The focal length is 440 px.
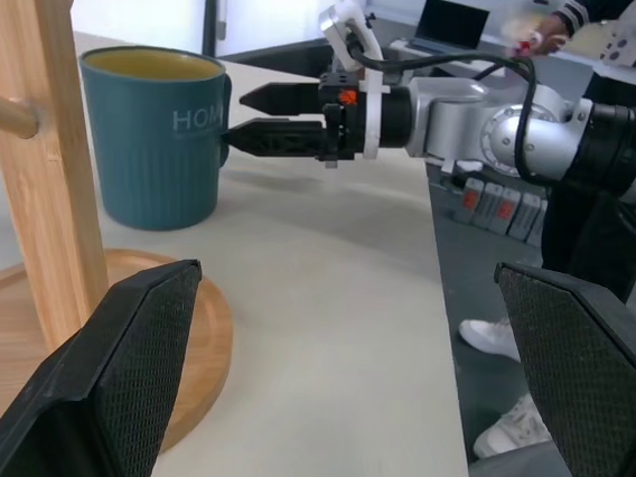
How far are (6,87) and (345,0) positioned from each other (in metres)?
0.242

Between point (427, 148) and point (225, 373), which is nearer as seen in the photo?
point (225, 373)

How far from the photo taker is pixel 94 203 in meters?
0.152

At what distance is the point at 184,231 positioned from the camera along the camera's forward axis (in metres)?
0.302

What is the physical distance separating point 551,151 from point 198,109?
23.6 centimetres

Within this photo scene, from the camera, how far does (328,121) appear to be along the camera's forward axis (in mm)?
324

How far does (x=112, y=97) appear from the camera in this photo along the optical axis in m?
0.250

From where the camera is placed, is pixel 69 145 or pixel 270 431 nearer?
pixel 69 145

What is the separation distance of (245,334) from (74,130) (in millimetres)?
133

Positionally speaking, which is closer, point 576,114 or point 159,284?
point 159,284

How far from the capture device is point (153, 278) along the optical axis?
0.081 m

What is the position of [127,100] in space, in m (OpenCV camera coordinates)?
(-0.109, -0.079, 0.249)

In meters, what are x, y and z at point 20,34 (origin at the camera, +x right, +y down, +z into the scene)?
(-0.078, -0.054, 0.114)

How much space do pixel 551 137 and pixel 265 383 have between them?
247 millimetres

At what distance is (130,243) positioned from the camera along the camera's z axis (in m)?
0.283

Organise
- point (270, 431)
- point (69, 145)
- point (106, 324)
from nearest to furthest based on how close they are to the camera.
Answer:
point (106, 324), point (69, 145), point (270, 431)

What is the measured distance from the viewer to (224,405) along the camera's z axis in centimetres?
19.3

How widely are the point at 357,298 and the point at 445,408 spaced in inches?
3.31

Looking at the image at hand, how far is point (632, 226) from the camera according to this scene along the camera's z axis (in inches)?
13.25

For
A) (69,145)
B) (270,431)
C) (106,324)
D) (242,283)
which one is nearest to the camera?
(106,324)

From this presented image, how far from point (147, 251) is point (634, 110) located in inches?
13.24

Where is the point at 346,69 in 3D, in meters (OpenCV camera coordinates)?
(0.022, -0.129, 0.337)

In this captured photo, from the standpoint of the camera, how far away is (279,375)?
8.34 inches
